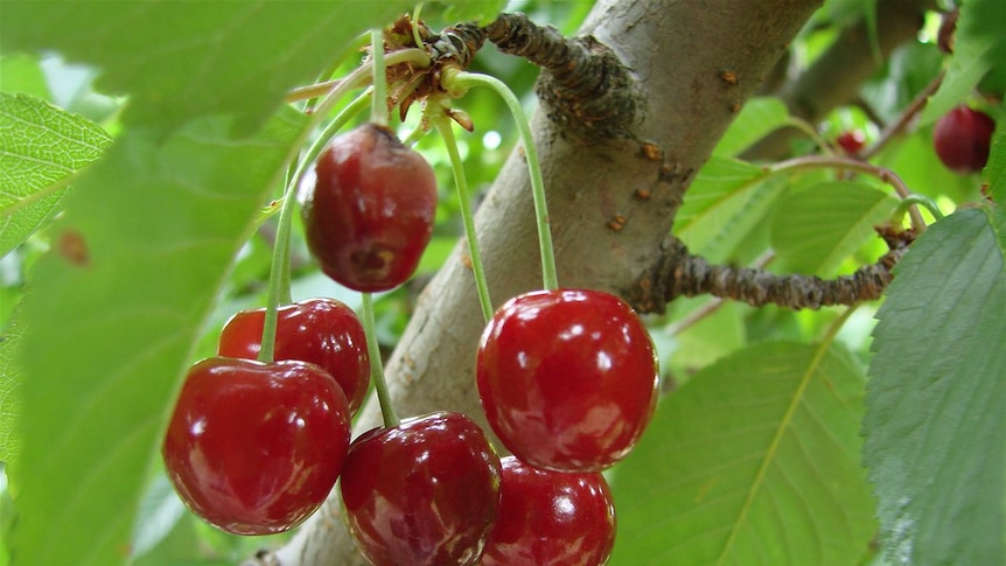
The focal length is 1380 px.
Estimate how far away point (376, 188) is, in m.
0.161
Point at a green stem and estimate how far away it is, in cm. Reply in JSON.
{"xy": [286, 223], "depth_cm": 17.7}
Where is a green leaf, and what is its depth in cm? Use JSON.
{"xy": [826, 224], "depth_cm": 27.3}
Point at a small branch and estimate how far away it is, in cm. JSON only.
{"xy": [763, 283], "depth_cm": 24.9}
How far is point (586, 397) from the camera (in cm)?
16.5
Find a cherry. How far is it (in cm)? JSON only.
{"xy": [256, 441], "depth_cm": 16.7}
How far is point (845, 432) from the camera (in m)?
0.261
